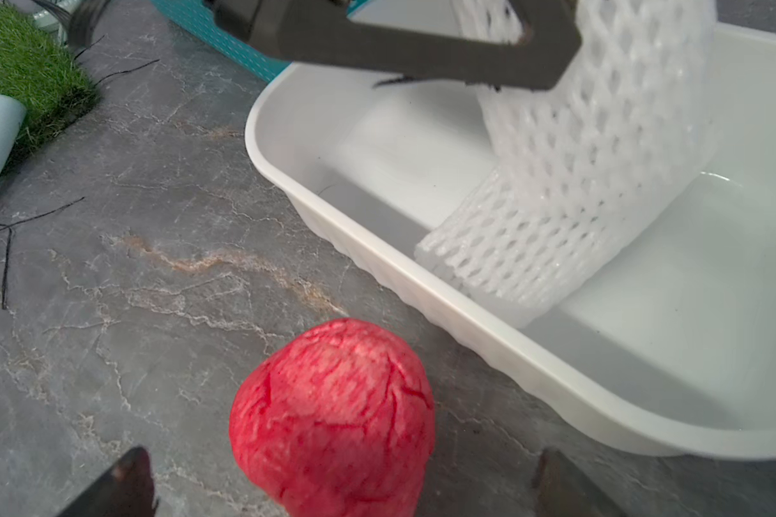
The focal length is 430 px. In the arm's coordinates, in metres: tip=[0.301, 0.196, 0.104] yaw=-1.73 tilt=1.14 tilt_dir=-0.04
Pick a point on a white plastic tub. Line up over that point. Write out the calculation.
White plastic tub: pixel (733, 344)
Spot straight below the gripper: (369, 500)
Error right in the image ≈ 0.135 m
Error up in the image ≈ 0.053 m
Image right, in the arm's axes = (cos(yaw), sin(yaw)) = (cos(-1.73), sin(-1.73)) = (-0.159, -0.987)
Image up, in the arm's axes = (-sin(yaw), cos(yaw)) = (0.987, -0.159)
Move = error right × image right + error up × image up = 0.135 × (-0.159, -0.987) + 0.053 × (0.987, -0.159) = (0.031, -0.142) m
Goal = tip + move = (0.301, 0.196) + (0.031, -0.142) = (0.332, 0.054) m
Distance to move = √(0.031² + (-0.142)²) = 0.145 m
Lined up already (within 0.02 m)? 0.145 ≥ 0.02, so no
